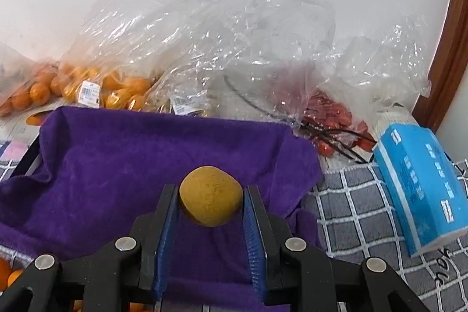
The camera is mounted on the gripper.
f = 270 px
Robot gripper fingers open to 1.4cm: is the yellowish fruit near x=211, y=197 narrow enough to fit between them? no
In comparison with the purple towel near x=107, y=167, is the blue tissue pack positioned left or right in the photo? right
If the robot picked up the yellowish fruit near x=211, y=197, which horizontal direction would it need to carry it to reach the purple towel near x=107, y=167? left
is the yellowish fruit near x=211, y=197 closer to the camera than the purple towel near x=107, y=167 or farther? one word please closer
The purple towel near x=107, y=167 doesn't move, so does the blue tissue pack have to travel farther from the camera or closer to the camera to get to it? farther
